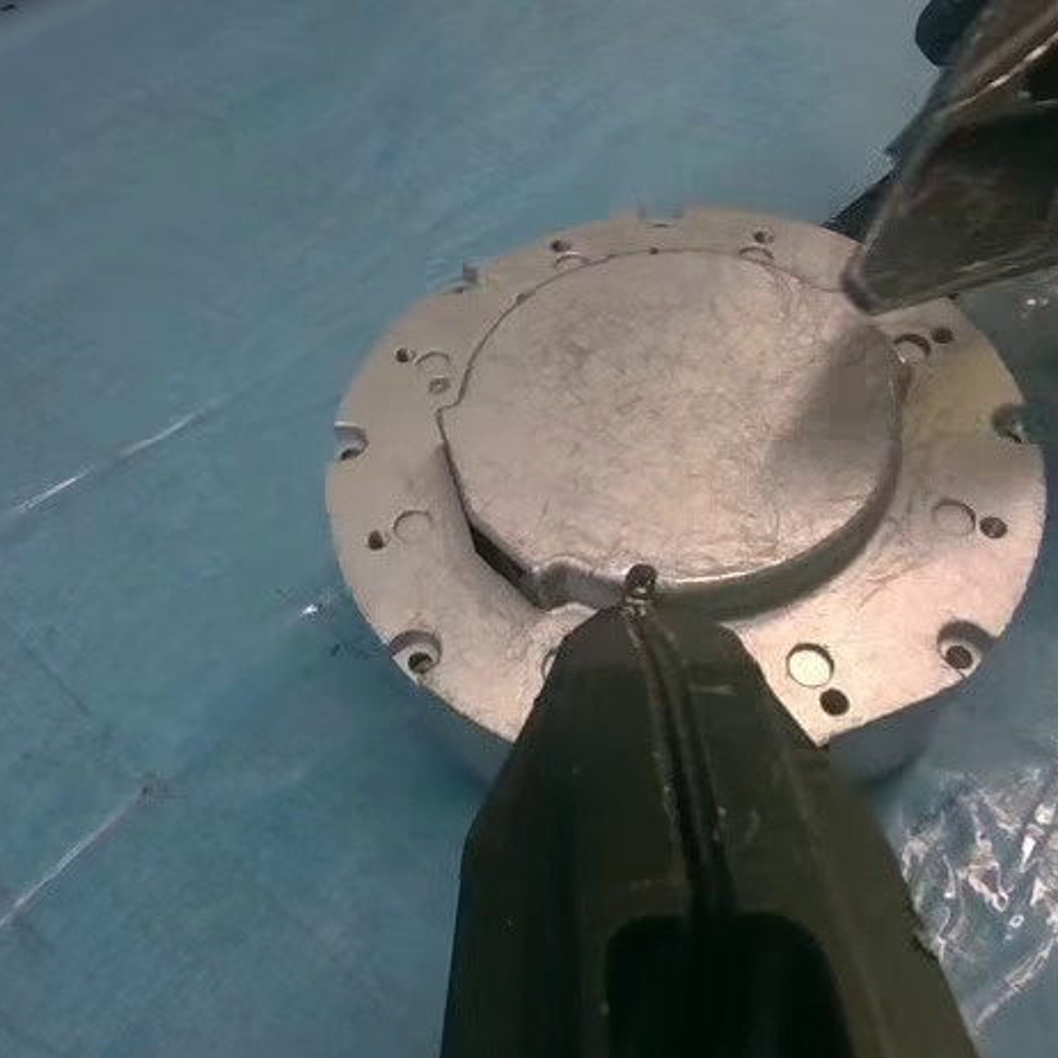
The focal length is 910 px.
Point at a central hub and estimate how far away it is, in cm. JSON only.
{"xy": [685, 413], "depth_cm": 12.0}
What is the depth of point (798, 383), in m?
0.121
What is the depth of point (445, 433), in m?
0.124
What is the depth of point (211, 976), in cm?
11.9
